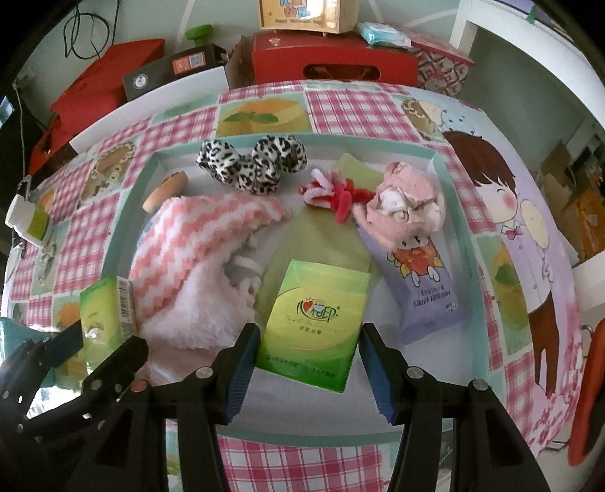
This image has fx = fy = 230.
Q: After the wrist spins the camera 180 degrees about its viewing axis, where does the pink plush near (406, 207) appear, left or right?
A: left
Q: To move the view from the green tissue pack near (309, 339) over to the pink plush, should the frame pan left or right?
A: right
